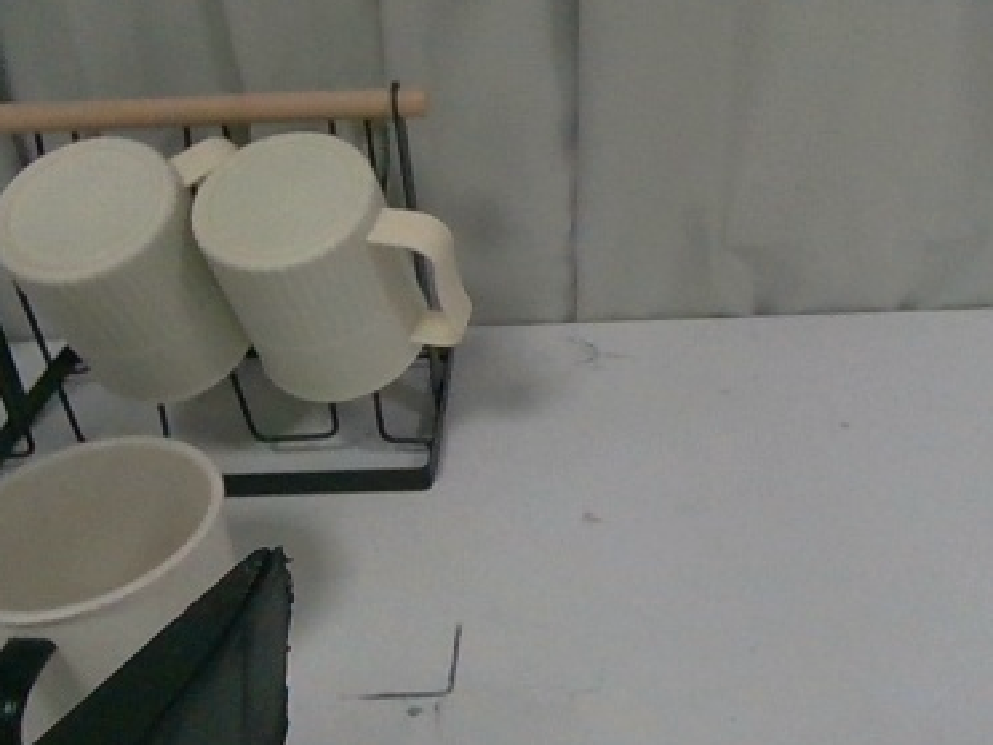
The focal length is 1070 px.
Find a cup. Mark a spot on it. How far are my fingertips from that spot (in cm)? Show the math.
Where the fingertips would meet: at (677, 556), depth ≈ 10.0 cm
Cup: at (300, 236), depth ≈ 41.6 cm
Ahead = object depth - fingertip depth = 41.6 - 10.0 = 31.6 cm
Right of the fingertips ≈ -12.3 cm
Down from the fingertips ≈ -5.4 cm
Total distance = sqrt(ahead^2 + right^2 + down^2) = sqrt(31.6^2 + (-12.3)^2 + (-5.4)^2) = 34.3 cm
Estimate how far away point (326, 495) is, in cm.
51.1
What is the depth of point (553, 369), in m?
0.60
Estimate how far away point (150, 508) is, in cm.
41.7
